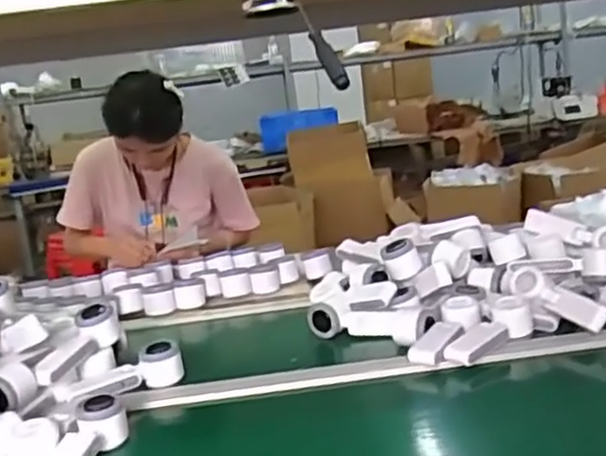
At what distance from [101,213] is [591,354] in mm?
1268

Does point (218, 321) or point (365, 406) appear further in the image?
point (365, 406)

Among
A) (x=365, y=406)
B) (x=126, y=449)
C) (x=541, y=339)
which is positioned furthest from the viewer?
(x=365, y=406)

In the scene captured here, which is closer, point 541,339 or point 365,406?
point 541,339

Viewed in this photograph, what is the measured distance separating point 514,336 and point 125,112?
0.924 metres

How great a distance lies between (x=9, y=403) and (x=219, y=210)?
1.049m

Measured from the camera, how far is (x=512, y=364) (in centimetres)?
105.0

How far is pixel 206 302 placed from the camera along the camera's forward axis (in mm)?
1394

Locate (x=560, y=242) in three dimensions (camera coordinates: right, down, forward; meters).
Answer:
(0.436, 0.024, 1.197)

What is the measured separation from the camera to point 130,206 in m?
1.804

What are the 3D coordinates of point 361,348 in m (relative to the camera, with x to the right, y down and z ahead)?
(0.093, 0.193, 1.132)

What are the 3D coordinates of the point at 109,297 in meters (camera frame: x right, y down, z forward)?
(-0.364, 0.131, 1.326)

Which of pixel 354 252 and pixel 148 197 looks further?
pixel 148 197

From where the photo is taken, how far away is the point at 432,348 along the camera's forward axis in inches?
39.20

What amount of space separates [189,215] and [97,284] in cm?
40.3

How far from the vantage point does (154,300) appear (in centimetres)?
134.8

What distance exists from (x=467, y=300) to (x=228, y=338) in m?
0.531

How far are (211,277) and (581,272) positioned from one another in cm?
69.8

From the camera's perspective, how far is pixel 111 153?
1778 mm

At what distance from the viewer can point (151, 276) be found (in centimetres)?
153.3

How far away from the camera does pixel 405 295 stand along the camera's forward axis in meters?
1.181

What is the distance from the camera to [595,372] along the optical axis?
104.9 cm

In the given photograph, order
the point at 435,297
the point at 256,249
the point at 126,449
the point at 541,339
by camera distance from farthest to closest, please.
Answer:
the point at 256,249, the point at 435,297, the point at 541,339, the point at 126,449
